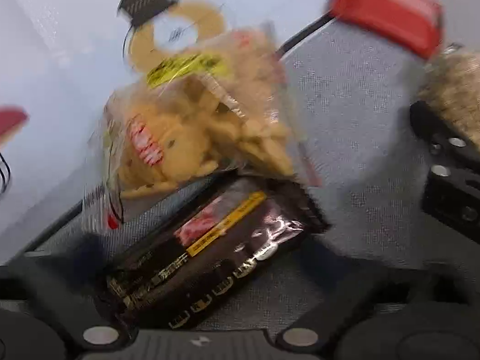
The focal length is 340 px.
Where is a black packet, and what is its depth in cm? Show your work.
Pixel: (175, 275)
Endpoints: (177, 212), (234, 291)
Span in the image = sqrt((234 - 177)**2 + (291 - 212)**2) = 97 px
Real span ~ 4.0 cm
Distance from the camera = focal length * real span / span in the image = 340 * 4.0 / 97 = 14.0 cm
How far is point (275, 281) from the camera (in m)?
0.140
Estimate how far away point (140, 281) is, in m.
0.127
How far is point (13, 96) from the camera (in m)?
0.168
